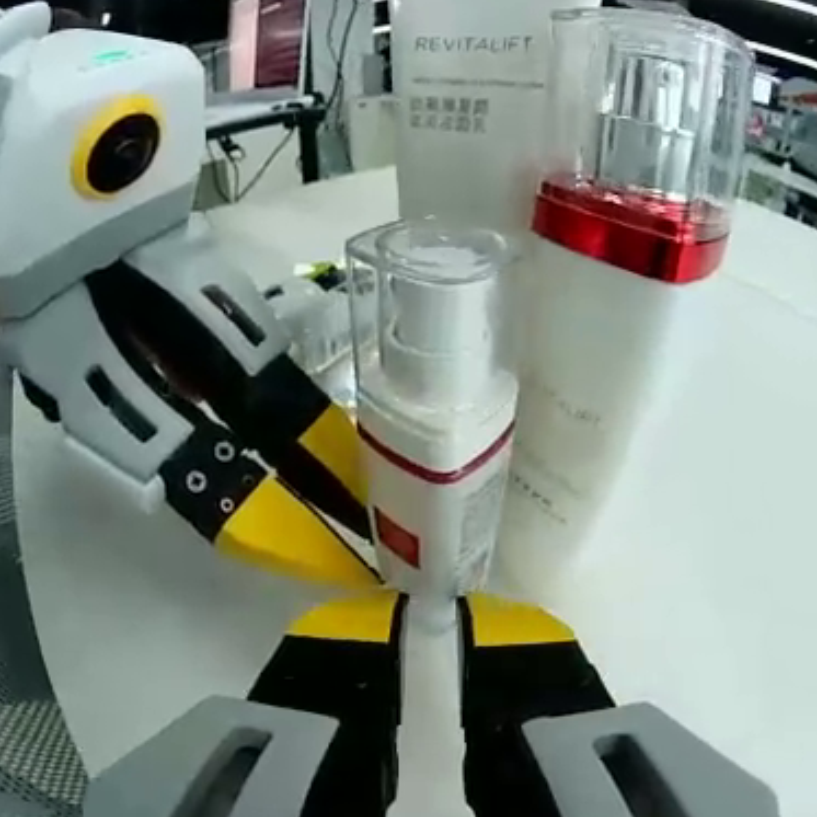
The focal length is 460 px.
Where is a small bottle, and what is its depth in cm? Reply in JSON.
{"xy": [434, 377], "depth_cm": 7.9}
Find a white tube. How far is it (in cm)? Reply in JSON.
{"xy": [469, 38], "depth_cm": 9.2}
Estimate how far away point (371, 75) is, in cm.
348.3
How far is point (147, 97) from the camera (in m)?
0.08
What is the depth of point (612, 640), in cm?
13.3
